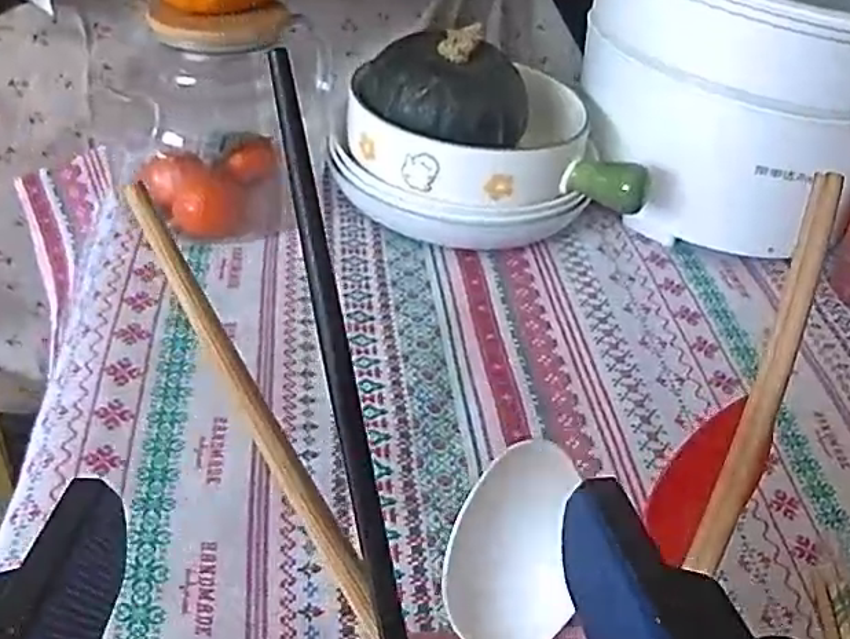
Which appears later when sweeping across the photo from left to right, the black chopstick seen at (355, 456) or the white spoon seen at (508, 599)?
The white spoon.
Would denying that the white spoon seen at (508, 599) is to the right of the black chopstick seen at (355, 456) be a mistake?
Yes.
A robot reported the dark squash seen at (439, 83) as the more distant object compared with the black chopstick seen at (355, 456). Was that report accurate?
Yes.
